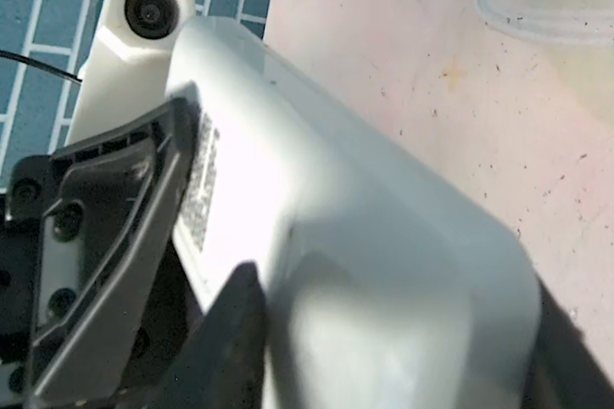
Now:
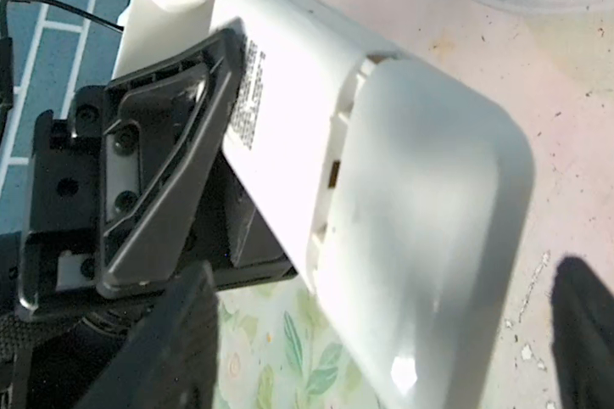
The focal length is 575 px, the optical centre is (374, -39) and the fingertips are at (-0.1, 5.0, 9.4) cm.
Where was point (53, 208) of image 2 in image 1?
out of view
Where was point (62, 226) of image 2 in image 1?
out of view
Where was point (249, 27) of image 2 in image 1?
[204, 97]
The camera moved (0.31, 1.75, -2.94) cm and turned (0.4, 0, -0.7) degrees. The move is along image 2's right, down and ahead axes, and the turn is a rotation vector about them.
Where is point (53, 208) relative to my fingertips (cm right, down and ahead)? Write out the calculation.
Same point in image 1: out of view, so can't triangulate
Depth ≈ 18.8 cm
Right of the camera ≈ -10.6 cm
Down from the camera ≈ 7.5 cm
From the fingertips = (right, down, depth) - fingertips = (-10.6, 7.5, 18.8) - (-0.1, 5.0, 9.4) = (-10.5, 2.5, 9.4) cm
Would the fingertips close on that exact spot? no
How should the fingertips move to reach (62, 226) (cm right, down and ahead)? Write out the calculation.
Same point in image 1: out of view, so can't triangulate
Depth ≈ 18.5 cm
Right of the camera ≈ -10.1 cm
Down from the camera ≈ 8.0 cm
From the fingertips = (right, down, depth) - fingertips = (-10.1, 8.0, 18.5) - (-0.1, 5.0, 9.4) = (-10.0, 3.0, 9.1) cm
Would the fingertips close on that exact spot? no
